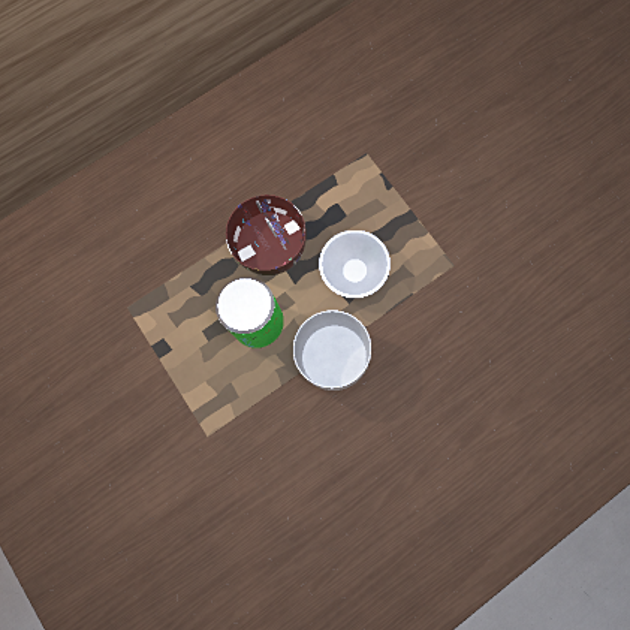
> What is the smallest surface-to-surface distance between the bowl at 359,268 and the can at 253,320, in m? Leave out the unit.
0.070
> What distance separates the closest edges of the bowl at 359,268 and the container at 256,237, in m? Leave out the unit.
0.026
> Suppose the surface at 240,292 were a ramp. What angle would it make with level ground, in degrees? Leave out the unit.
0
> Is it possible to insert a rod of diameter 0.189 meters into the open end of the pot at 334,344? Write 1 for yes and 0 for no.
0
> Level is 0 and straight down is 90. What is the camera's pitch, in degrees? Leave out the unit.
77
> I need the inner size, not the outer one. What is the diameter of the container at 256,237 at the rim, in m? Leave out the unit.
0.109
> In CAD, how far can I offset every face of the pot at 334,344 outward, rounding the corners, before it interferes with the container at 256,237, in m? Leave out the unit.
0.087
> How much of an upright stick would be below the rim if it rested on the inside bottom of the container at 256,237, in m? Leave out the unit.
0.047
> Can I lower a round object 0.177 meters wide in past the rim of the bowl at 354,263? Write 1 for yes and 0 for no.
0
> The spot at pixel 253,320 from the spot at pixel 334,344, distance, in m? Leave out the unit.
0.144
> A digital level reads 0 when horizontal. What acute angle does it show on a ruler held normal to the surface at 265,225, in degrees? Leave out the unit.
90
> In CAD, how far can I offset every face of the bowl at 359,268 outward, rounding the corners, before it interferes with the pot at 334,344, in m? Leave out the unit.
0.029
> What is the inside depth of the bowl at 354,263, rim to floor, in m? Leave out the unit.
0.035
